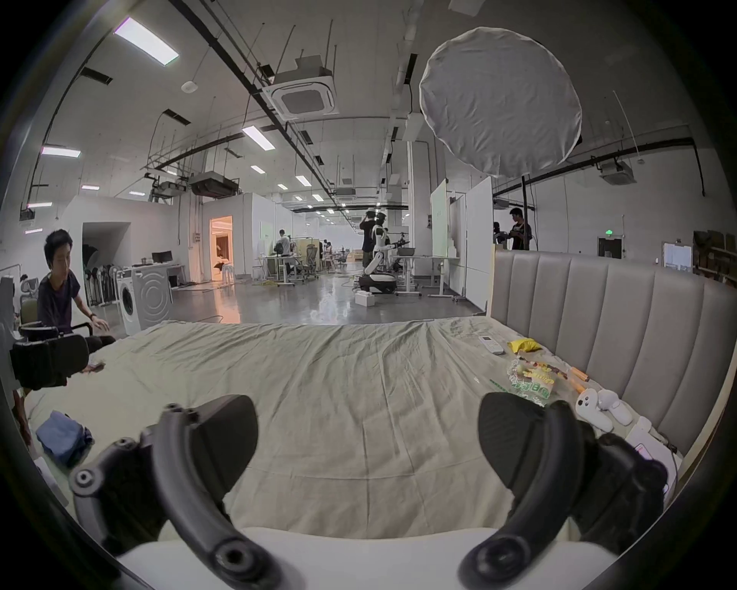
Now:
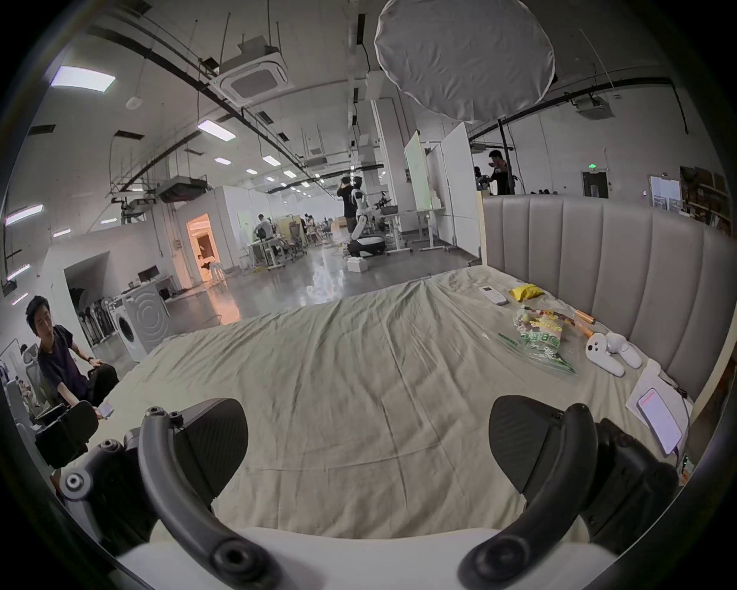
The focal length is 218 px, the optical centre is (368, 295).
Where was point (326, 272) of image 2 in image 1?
[333, 300]
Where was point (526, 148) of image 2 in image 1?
[547, 209]
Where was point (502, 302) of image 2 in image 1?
[499, 352]
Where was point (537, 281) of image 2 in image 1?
[537, 337]
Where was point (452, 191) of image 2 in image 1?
[469, 243]
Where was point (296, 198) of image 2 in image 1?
[319, 222]
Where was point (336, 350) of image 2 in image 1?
[328, 370]
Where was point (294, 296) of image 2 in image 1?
[297, 316]
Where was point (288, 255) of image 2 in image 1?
[300, 275]
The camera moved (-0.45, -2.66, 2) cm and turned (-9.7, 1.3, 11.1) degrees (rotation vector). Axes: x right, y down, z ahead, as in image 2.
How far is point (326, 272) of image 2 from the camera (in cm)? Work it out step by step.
Match in image 1: (333, 300)
Lens distortion: small
Without the rotation = (333, 300) rotated by (9.7, -1.3, -11.1) degrees = (326, 270)
Shift in y = 270 - 272 = -2 px, too small to triangulate
Depth ≈ 370.9 cm
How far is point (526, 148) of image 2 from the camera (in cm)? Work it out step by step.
Match in image 1: (547, 209)
Lens distortion: too large to triangulate
Depth ≈ 490.6 cm
